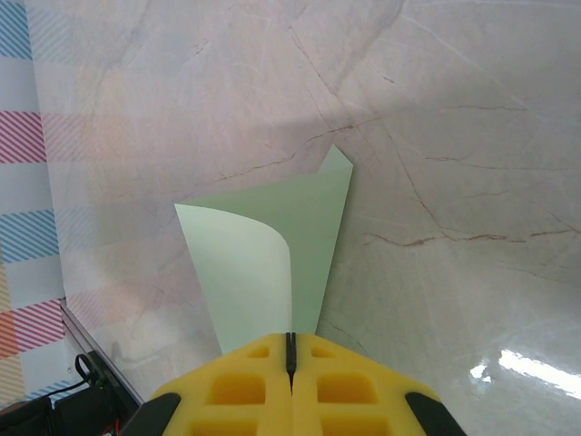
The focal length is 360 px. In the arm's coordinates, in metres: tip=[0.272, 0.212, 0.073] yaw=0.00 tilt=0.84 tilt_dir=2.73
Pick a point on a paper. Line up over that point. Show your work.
Paper: at (245, 272)
Spot straight below the gripper: (410, 290)
Gap right in the image ≈ -0.046 m
Gap up in the image ≈ 0.007 m
Image right, in the arm's axes = (cos(yaw), sin(yaw)) = (cos(0.00), sin(0.00)) = (1.000, 0.000)
Image up, in the arm's axes = (-sin(yaw), cos(yaw)) = (0.000, 1.000)
Move = gap right × image right + gap up × image up = -0.046 × (1.000, 0.000) + 0.007 × (0.000, 1.000) = (-0.046, 0.007) m
New position = tip + move = (0.272, 0.212) + (-0.046, 0.007) = (0.226, 0.219) m
Distance to move = √((-0.046)² + 0.007²) = 0.047 m
Lined up to begin with (within 0.02 m)? 0.047 ≥ 0.02, so no
